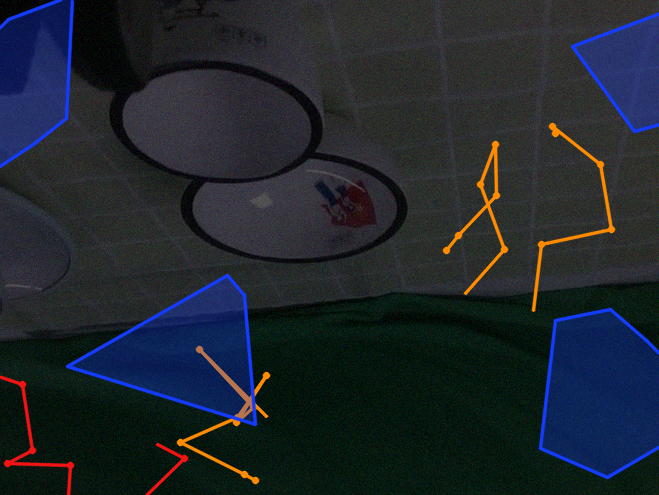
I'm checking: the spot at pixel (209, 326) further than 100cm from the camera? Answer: no
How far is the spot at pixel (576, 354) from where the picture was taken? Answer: 61.8cm
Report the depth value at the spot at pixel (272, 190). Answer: 44.6cm
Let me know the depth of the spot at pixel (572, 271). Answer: 58.7cm
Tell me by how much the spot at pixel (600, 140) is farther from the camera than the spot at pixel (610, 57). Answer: 6.3cm
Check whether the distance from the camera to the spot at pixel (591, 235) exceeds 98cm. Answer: no
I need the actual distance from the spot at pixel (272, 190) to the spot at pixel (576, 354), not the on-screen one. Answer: 30.7cm
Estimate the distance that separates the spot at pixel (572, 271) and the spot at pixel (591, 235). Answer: 5.7cm
